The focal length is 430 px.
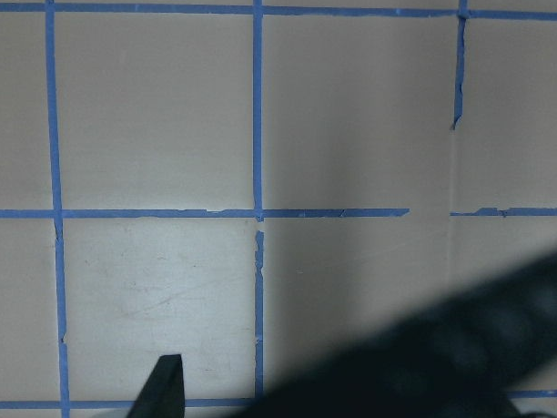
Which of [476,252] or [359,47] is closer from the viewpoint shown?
[359,47]

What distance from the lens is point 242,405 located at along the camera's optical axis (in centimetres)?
54.9

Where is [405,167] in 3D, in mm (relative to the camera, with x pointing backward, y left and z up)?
(-515, -154, 51)

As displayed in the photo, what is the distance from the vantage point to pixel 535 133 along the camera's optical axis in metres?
0.52

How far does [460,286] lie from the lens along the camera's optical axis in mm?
540

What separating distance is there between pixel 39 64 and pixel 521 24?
557mm

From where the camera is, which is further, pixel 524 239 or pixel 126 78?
pixel 524 239

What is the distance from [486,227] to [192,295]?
37.5 centimetres

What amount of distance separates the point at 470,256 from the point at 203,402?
38.7 cm

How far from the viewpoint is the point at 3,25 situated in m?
0.47

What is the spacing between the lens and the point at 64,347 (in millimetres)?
529

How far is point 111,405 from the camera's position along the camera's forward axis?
54.1 cm

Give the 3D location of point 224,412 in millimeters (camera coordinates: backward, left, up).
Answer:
(-548, 70, -261)

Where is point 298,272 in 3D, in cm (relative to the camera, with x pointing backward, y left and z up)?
(-52.8, -2.5, -7.9)

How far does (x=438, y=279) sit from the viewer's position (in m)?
0.54

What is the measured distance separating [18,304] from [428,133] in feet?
1.76

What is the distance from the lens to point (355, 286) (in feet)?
1.75

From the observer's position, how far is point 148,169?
0.50 metres

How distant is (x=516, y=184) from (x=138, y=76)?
18.55 inches

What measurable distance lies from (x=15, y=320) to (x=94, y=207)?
0.569 ft
